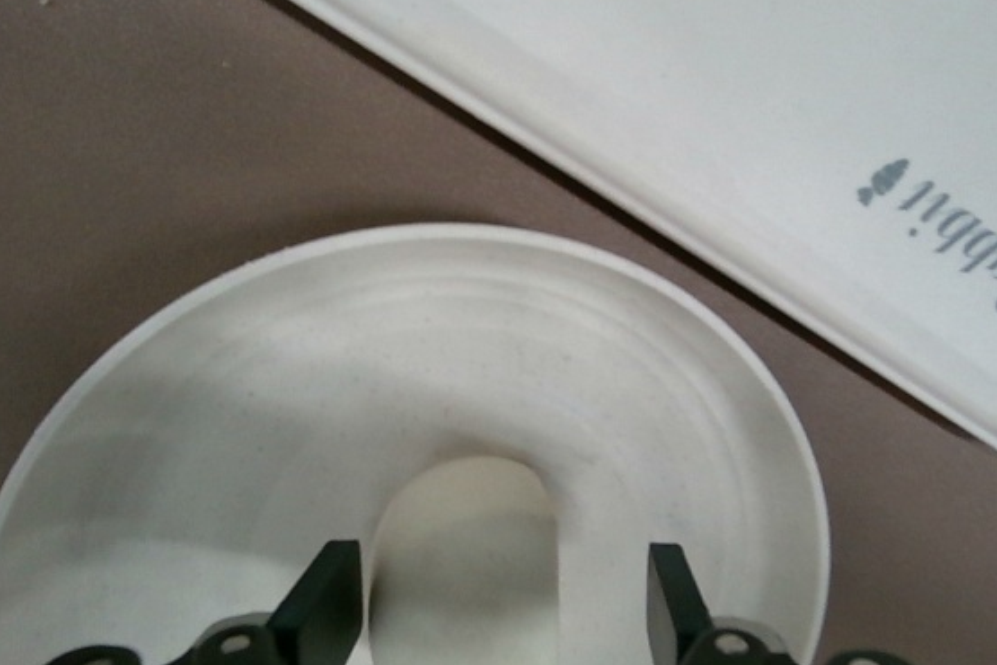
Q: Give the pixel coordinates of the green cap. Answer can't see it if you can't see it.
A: can't see it
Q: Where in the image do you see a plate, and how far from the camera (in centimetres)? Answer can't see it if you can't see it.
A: x=327, y=365, 16cm
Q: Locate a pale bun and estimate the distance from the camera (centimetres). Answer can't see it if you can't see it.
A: x=471, y=599, 15cm
